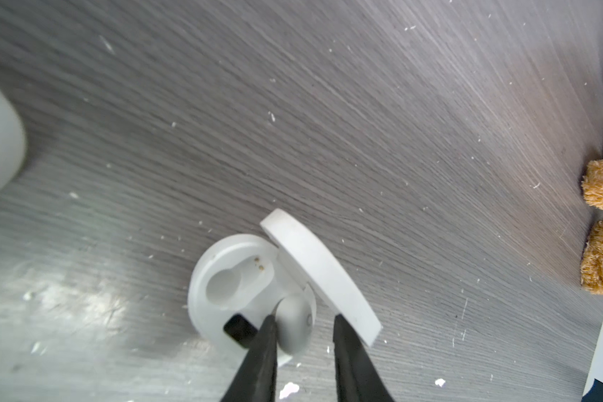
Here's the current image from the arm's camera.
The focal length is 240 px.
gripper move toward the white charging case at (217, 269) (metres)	left by 0.03, up by 0.02, forward by 0.01
